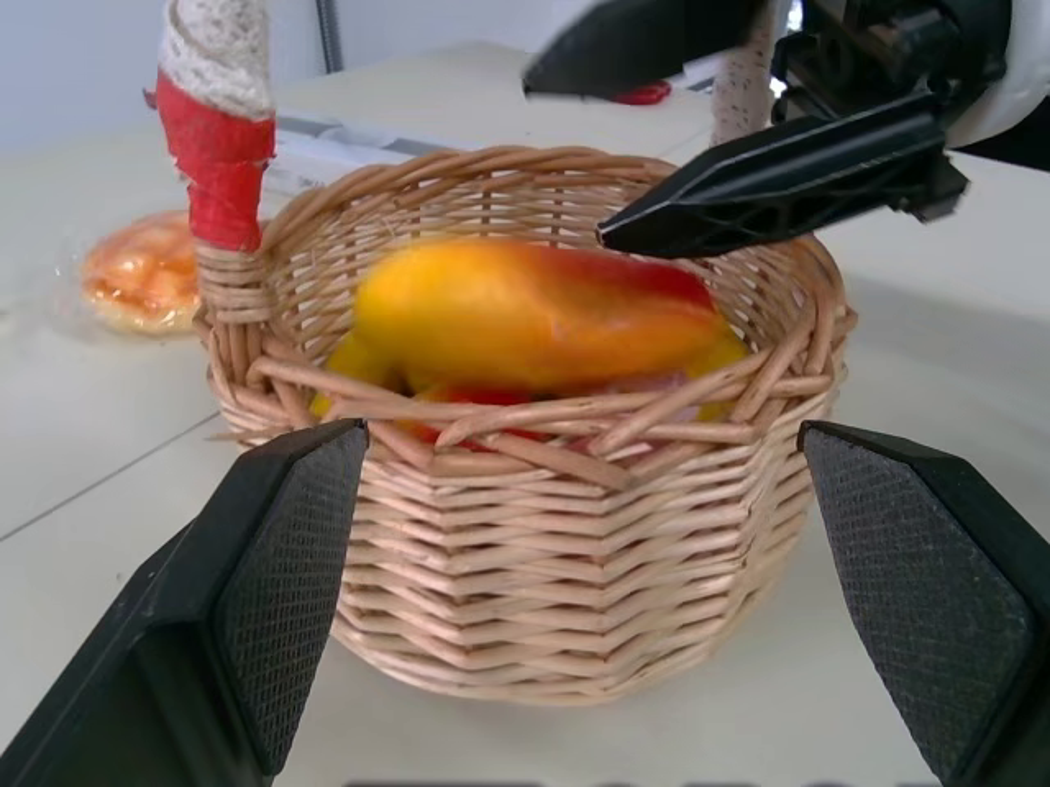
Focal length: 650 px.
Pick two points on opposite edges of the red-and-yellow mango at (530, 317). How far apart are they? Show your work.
Real size ≈ 12.4 cm
Endpoints: (357, 300), (719, 336)
Size in the image = sqrt((719 - 357)^2 + (336 - 300)^2) = 364 px
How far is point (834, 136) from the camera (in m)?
0.128
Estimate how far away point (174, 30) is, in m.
0.121
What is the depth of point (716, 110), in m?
0.229
